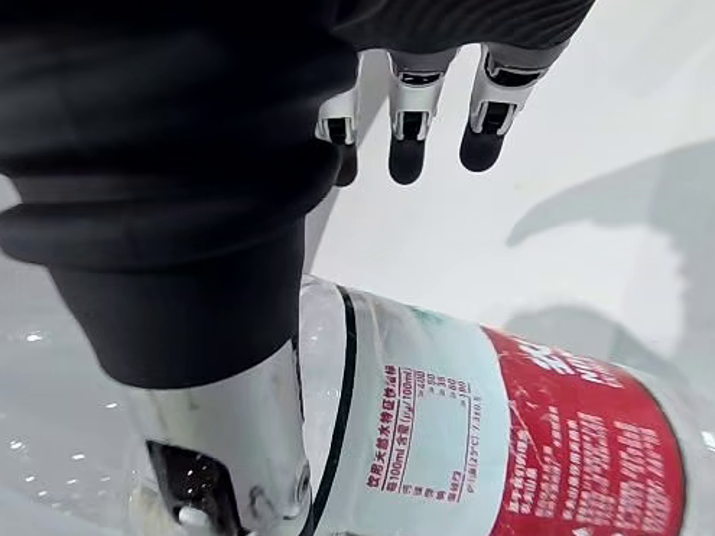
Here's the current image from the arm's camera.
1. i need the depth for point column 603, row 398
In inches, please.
4.5
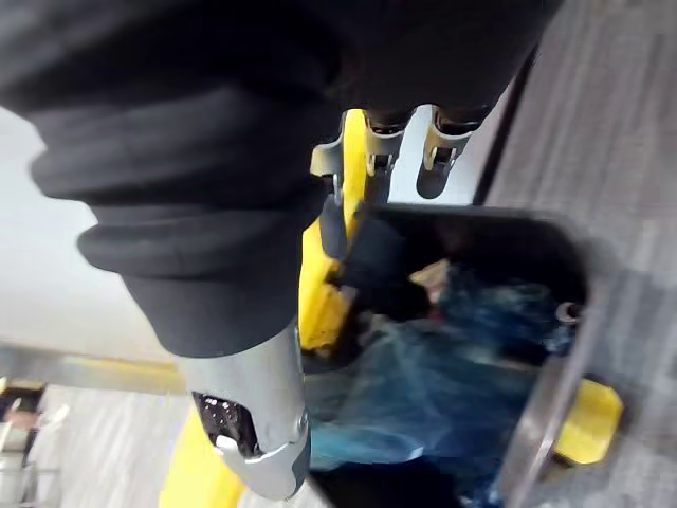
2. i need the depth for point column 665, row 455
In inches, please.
16.0
